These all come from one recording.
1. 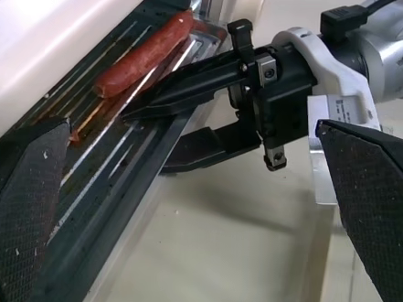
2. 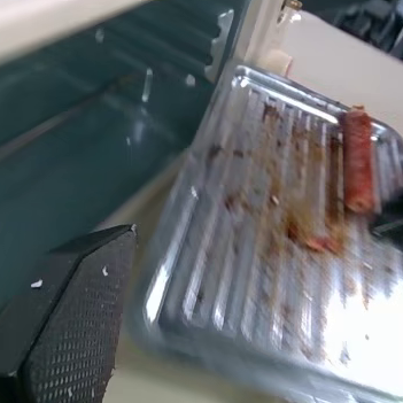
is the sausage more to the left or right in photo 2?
right

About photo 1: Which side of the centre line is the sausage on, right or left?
left

